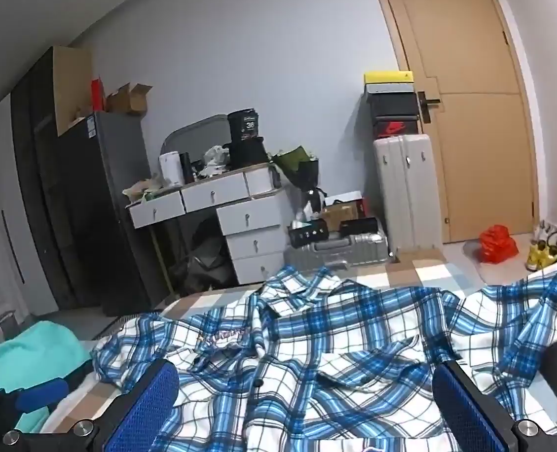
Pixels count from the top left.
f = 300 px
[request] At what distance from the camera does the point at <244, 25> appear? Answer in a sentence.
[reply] Along the camera's viewing axis, the point at <244, 25> is 181.2 centimeters out.
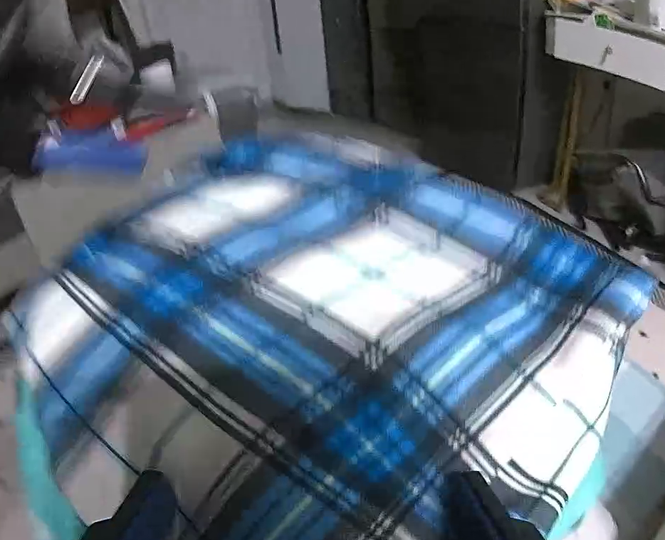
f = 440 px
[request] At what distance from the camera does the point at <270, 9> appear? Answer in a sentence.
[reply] Along the camera's viewing axis, the point at <270, 9> is 234.6 centimeters out.
